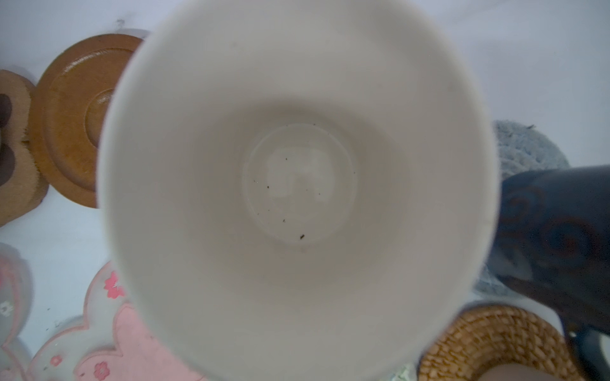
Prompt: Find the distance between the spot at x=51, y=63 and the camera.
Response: around 14.2 cm

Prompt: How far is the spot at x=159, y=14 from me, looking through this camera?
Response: around 15.5 cm

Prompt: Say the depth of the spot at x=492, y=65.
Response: around 14.9 cm

